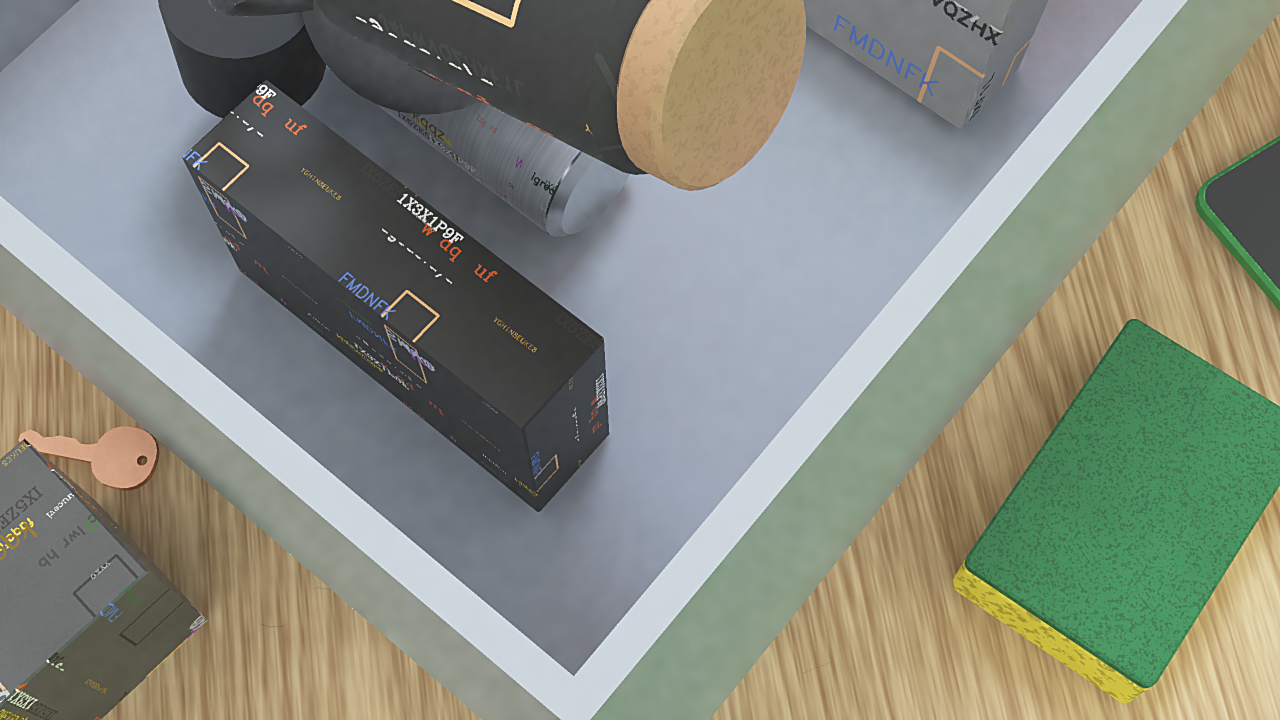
**For this image, is the sponge seen at 1129,512 less than 1000 mm away from the camera?
Options: Yes | No**
Yes

**Let me know the depth of the box seen at 405,294.
Options: 543 mm | 784 mm**
543 mm

**In this image, is the key seen at 107,455 over 800 mm away from the camera?
Options: No | Yes**
No

